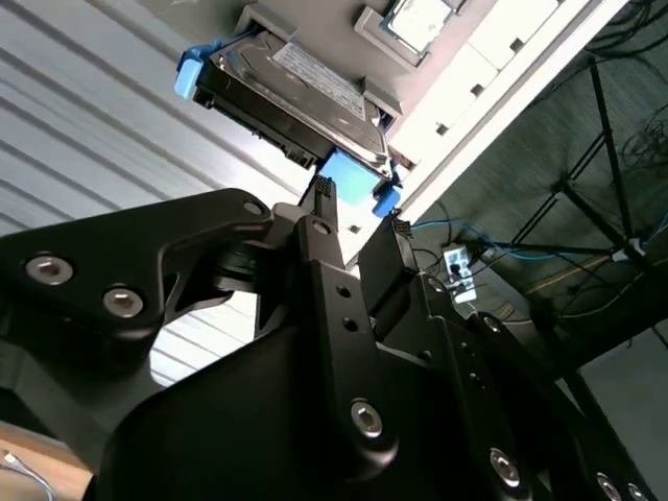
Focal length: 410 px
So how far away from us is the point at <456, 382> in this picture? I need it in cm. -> 8.1 centimetres
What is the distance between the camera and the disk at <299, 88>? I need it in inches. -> 8.2 inches
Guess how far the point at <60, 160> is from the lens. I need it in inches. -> 14.5 inches
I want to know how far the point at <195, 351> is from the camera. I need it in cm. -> 49.5 centimetres
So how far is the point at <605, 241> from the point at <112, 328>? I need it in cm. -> 150.1 centimetres
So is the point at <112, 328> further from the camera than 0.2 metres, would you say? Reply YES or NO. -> NO
